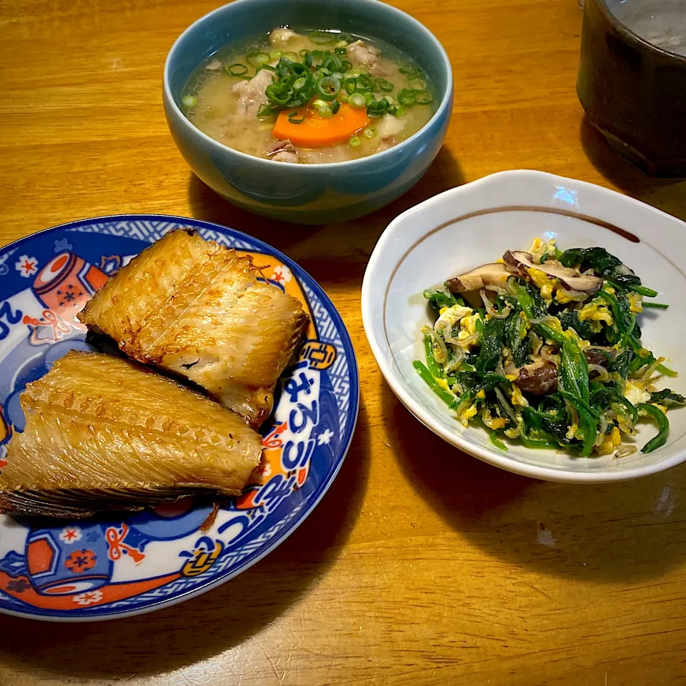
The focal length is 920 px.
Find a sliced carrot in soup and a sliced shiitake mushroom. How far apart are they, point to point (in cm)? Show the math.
Sliced carrot in soup: at (321, 126), depth ~ 41.1 cm
Sliced shiitake mushroom: at (554, 271), depth ~ 37.5 cm
Offset in the image plane ~ 11.7 cm
Depth offset = 41.1 - 37.5 = 3.6 cm
Total distance = sqrt(offset in the image plane**2 + depth offset**2) = sqrt(11.7**2 + 3.6**2) = 12.2 cm
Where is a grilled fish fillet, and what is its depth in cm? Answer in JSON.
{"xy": [201, 319], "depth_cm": 35.6}
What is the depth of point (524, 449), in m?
0.34
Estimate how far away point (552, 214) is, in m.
0.39
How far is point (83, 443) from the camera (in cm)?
33.1
